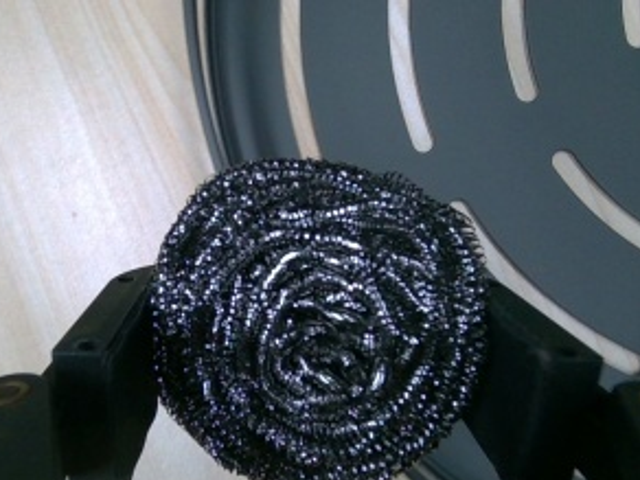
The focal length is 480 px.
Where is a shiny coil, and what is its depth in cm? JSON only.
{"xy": [321, 290], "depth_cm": 7.0}
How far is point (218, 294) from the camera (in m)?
0.073
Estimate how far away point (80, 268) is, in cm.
19.0
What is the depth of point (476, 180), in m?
0.172
